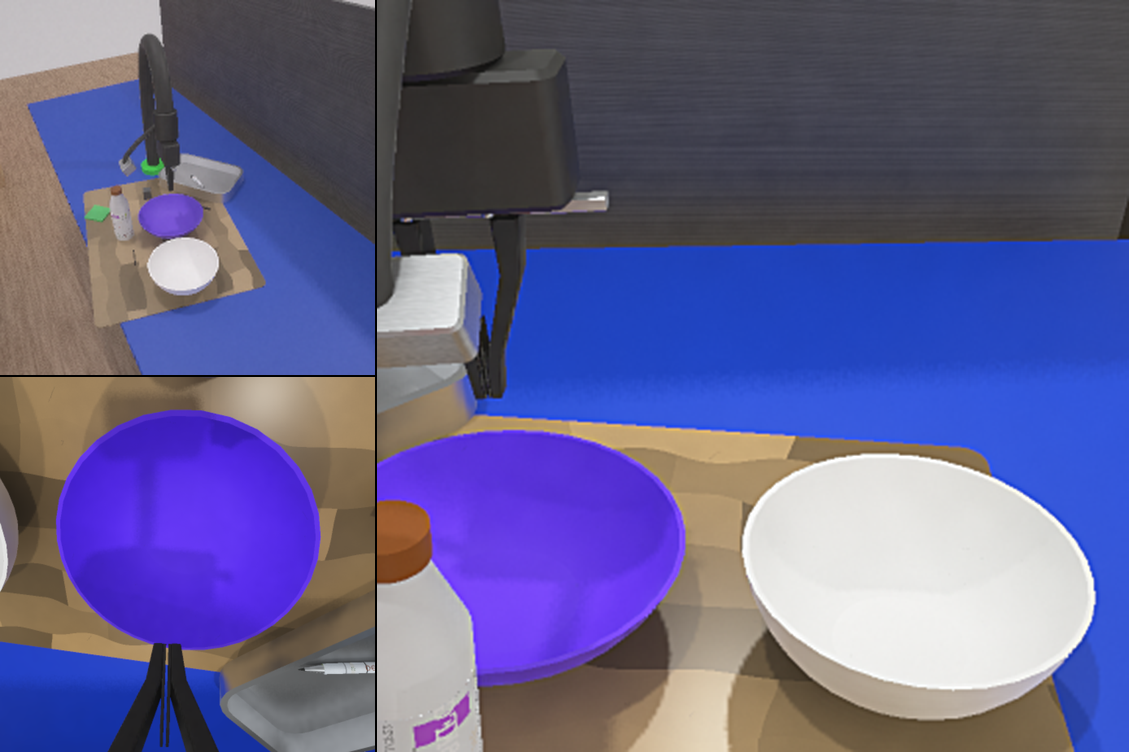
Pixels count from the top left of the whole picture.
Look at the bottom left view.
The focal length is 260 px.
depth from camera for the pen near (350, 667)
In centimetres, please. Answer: 28.2 cm.
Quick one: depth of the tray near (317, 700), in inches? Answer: 12.8 in.
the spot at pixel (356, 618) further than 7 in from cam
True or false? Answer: True.
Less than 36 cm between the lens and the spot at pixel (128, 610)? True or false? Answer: True.
